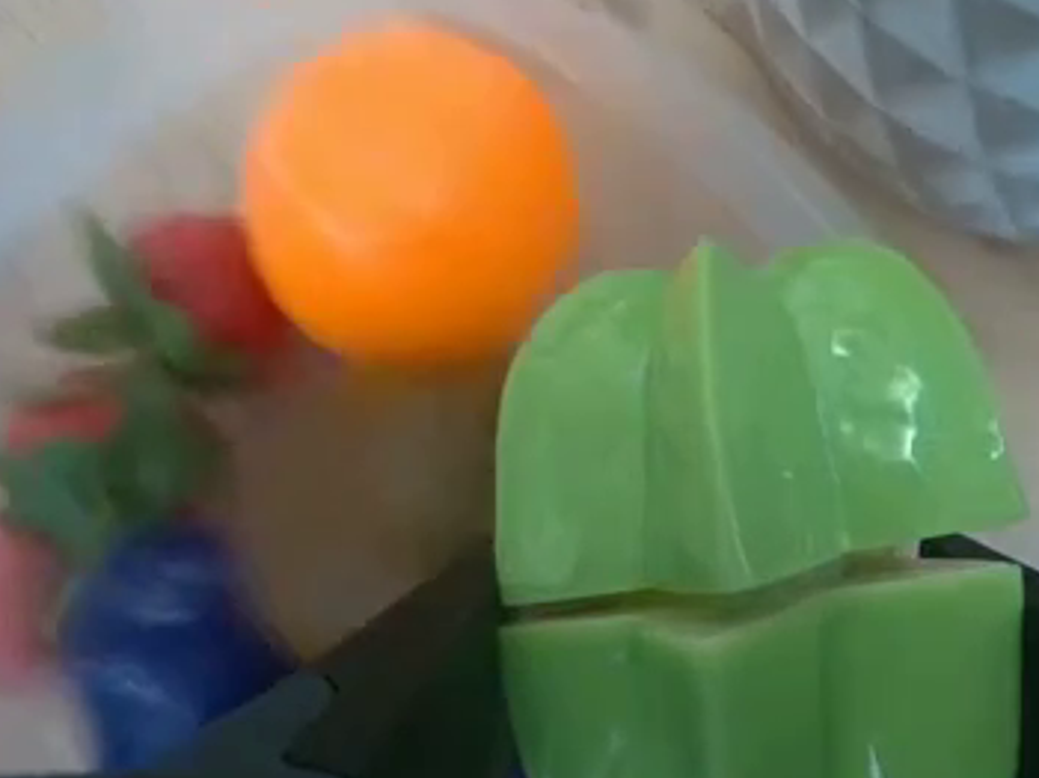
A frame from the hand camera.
When the fruit @ (411, 206) is moved to the green toy vegetable, does it go right or left in the photo?
=> right
Suppose the green toy vegetable doesn't move. Would the fruit @ (411, 206) have to travel farther from the camera or closer to the camera to reach it?
=> closer
Does the fruit @ (411, 206) measure under 2 centimetres across? (yes/no)
=> no
The green toy vegetable won't move. To reach it, does the fruit @ (411, 206) go up or down in the image?
=> down
